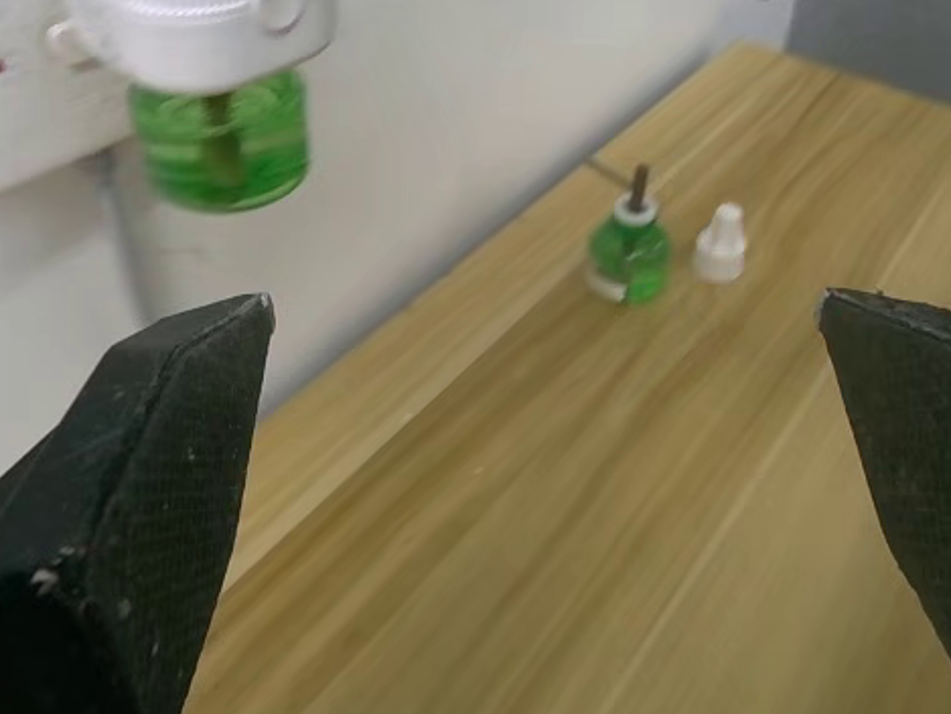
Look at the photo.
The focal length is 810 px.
If the camera's view of one object were obstructed by the other after lining them up, which would be doing the obstructing, the small round translucent green bottle at pixel (230,151) or the white cap at pixel (720,246)?
the small round translucent green bottle
If the camera were centred on the white cap at pixel (720,246) and should pan to centre the small round translucent green bottle at pixel (230,151), which pan direction would be an error, left or right?
right
A list of the two items meant to run from left to right was accidentally written right to left. Which item heads that mistaken list, the white cap at pixel (720,246) or the small round translucent green bottle at pixel (230,151)?
the white cap
